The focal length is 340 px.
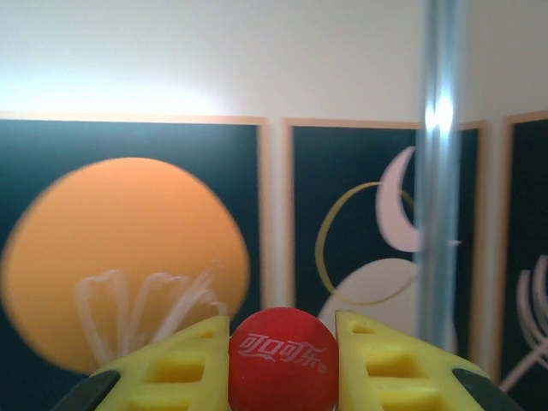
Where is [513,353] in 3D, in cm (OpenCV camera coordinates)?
(31.1, 18.7, 43.5)

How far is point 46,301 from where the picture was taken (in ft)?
1.212

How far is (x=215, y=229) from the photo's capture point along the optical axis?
0.424m

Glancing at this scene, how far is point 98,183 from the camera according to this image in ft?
1.230

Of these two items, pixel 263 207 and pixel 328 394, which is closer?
pixel 328 394

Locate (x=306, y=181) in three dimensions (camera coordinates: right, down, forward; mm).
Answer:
(44, -38, 458)

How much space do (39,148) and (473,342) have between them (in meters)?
0.611

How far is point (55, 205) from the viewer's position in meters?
0.363

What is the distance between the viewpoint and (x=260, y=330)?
80mm

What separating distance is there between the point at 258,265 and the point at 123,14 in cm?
33.0

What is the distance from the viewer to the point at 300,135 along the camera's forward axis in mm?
449

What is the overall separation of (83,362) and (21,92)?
304 mm

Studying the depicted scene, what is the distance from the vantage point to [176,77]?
39.1 centimetres

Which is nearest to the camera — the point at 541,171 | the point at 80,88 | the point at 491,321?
the point at 80,88

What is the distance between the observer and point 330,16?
0.446 meters

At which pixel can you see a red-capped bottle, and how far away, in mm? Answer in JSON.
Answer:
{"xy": [282, 364], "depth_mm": 73}

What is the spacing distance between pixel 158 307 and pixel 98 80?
26.9 centimetres

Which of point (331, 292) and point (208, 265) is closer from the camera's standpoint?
point (208, 265)
